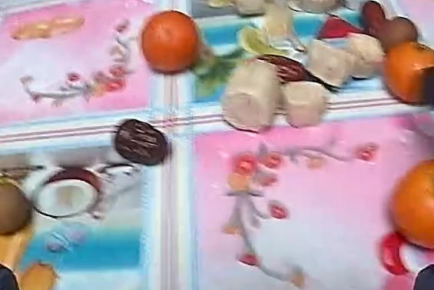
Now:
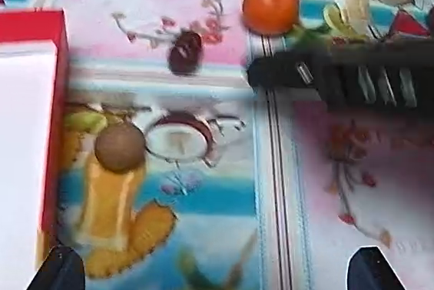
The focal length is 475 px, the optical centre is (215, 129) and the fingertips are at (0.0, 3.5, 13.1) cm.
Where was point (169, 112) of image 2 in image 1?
[62, 168]
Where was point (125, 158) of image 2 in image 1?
[4, 220]
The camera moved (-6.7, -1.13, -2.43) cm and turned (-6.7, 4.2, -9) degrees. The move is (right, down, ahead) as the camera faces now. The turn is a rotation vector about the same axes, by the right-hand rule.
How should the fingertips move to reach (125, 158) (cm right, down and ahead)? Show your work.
In image 1: (4, 220)
Lens distortion: too large to triangulate
Depth ≈ 20.6 cm
Right of the camera = (x - centre x) × depth / focal length = (125 - 215) × 20.6 / 475 = -3.9 cm
Down from the camera = (y - centre y) × depth / focal length = (158 - 129) × 20.6 / 475 = 1.3 cm
From the fingertips = (right, down, depth) - fingertips = (-3.9, 1.3, 20.6) - (0.0, 3.5, 13.1) = (-3.9, -2.2, 7.5) cm
If I closed now, would that point be between the fingertips? no
